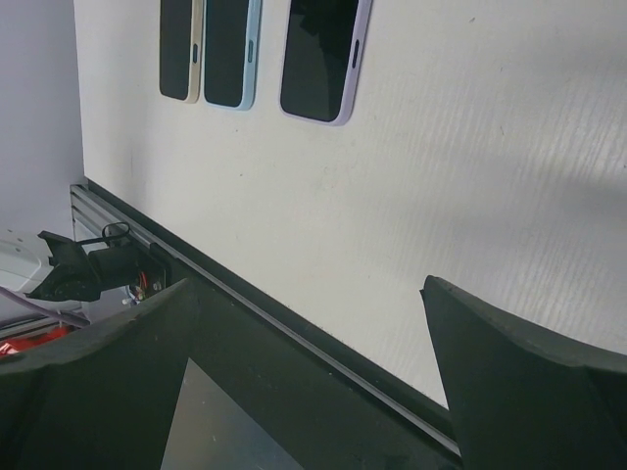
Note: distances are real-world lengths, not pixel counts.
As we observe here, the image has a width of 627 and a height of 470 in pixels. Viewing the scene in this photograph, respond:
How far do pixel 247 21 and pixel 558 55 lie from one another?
25.3cm

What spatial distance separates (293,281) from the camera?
0.372 meters

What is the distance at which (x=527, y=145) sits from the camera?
21.9 cm

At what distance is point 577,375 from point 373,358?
269 millimetres

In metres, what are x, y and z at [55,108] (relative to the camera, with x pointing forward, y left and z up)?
(0.721, 0.494, 0.252)

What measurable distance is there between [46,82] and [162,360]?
806 mm

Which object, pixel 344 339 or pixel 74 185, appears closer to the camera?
pixel 344 339

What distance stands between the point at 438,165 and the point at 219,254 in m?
0.283

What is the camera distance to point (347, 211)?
0.314 metres

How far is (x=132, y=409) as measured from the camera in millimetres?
95

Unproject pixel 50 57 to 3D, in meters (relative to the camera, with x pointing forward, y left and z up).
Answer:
(0.688, 0.481, 0.333)

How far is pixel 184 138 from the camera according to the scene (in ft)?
1.511

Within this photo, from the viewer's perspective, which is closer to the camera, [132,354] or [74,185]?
[132,354]

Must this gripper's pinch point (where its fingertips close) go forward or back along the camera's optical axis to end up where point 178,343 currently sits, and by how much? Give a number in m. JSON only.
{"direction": "back", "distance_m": 0.023}

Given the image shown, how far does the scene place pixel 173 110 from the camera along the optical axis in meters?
0.465

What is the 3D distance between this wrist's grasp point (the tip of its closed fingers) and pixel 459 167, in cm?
15.1

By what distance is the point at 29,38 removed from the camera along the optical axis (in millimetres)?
659

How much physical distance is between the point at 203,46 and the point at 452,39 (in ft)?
0.901

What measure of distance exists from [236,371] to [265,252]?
0.553 ft

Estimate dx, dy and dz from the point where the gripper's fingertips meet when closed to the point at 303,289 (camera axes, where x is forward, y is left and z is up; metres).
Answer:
(0.216, 0.010, -0.029)

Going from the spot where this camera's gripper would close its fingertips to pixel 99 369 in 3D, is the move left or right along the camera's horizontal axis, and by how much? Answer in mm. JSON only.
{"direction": "left", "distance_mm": 44}

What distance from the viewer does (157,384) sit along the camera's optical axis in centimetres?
11.0

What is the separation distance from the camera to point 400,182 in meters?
0.277

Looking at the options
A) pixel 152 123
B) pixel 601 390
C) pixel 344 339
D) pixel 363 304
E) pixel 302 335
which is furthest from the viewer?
pixel 152 123

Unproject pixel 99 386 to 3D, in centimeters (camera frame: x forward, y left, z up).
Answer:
(8.1, 4.6, -3.1)

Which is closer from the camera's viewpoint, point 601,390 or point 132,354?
point 601,390

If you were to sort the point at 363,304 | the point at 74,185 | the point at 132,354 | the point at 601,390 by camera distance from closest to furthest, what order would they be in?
the point at 601,390, the point at 132,354, the point at 363,304, the point at 74,185
